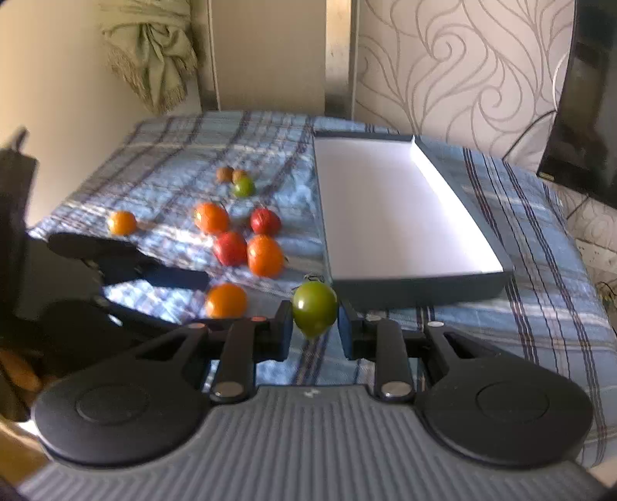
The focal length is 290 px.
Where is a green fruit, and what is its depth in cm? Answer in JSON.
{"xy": [316, 305], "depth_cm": 13.4}
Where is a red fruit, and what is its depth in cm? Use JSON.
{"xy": [230, 246], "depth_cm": 25.9}
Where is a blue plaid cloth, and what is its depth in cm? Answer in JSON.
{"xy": [549, 317], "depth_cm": 20.8}
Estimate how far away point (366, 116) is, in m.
0.62
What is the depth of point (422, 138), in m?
0.47
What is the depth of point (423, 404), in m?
0.05
